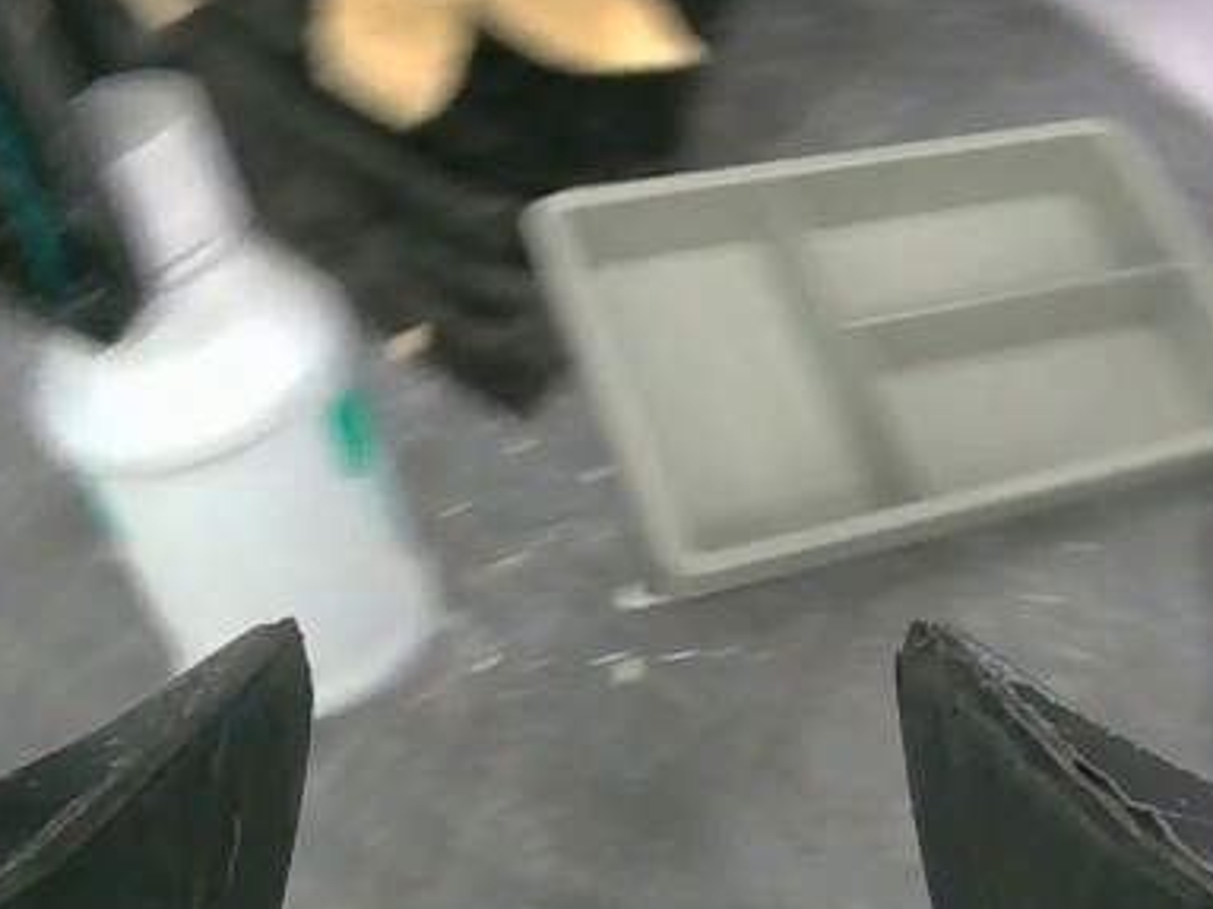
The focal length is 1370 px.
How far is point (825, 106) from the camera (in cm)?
55.0
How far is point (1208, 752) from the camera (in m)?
0.429
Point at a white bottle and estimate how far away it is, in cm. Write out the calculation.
Location: (207, 425)
Edge pixels: (83, 480), (349, 320)
Span in the image = √((349 − 83)² + (480 − 320)²) = 310 px
True span ≈ 4.4 cm
Distance = focal length × true span / span in the image = 1370 × 4.4 / 310 = 19.4 cm
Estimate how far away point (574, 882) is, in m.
0.381
